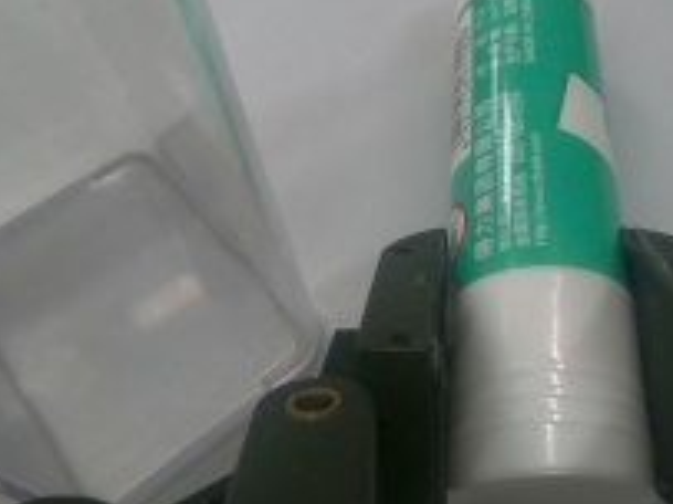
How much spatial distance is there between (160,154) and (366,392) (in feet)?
0.287

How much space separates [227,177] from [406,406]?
77mm

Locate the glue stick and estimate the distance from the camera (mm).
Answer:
(532,184), 86 mm

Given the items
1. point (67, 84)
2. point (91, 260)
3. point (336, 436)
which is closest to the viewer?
point (336, 436)

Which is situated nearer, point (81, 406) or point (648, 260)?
point (648, 260)

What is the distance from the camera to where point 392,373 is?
69 mm

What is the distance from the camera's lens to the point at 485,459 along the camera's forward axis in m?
0.071

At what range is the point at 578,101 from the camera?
0.094m

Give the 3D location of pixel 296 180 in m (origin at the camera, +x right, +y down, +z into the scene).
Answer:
(-0.007, -0.013, 0.134)

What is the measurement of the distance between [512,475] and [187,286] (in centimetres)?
7.1

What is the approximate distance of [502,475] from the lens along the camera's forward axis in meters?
0.069

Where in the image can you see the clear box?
[11, 217]

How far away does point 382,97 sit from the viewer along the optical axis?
0.464ft

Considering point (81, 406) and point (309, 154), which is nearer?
point (81, 406)

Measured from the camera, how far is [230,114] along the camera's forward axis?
0.476 feet

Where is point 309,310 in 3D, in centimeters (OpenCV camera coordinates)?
(-0.4, 0.9, 11.7)

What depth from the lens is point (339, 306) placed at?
11.8 centimetres

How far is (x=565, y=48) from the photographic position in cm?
9.9

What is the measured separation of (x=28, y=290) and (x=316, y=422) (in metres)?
0.080
